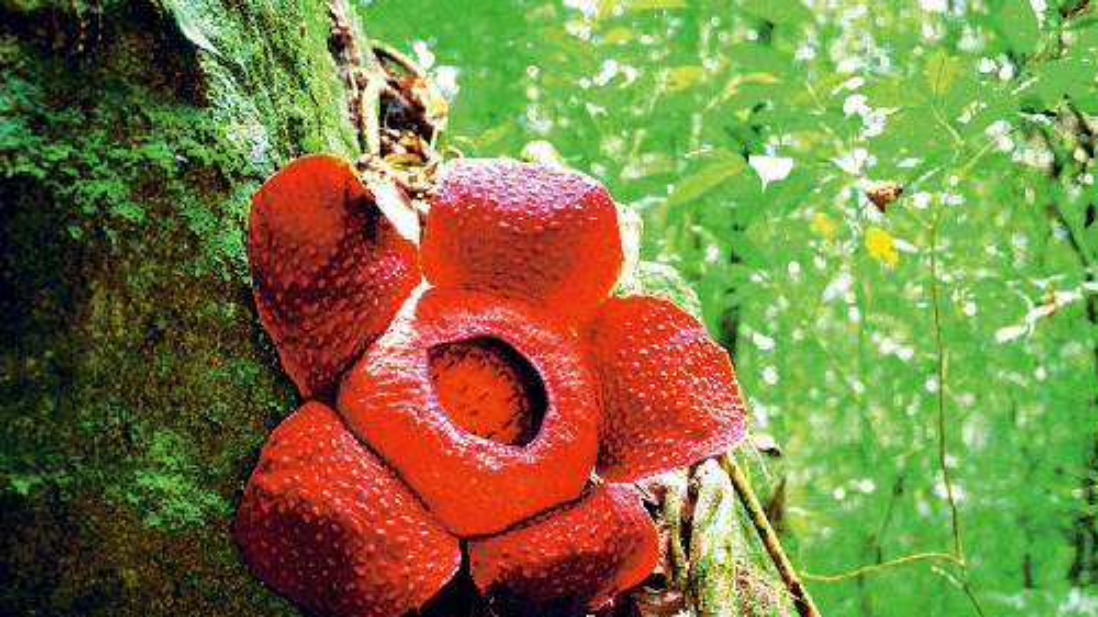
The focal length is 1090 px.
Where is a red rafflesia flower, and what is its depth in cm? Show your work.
Position in the image: (466, 394)
Endpoints: (264, 323), (730, 446)
Size in the image = √((730 − 264)² + (446 − 323)²) = 482 px
Physical size ≈ 48.0 cm
Distance = focal length × physical size / size in the image = 1090 × 48.0 / 482 = 108.5 cm
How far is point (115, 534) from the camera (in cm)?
99.7
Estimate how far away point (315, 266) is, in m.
1.061
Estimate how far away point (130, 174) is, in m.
1.007
